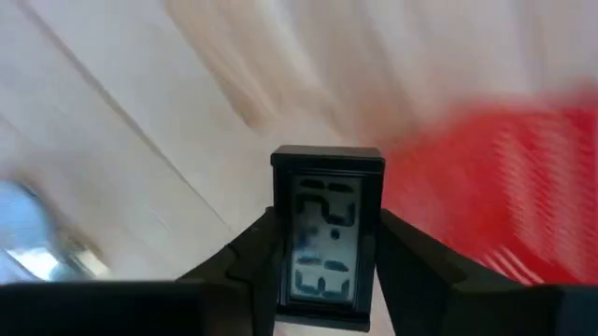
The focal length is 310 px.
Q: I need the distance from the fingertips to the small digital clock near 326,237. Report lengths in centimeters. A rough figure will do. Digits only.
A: 1
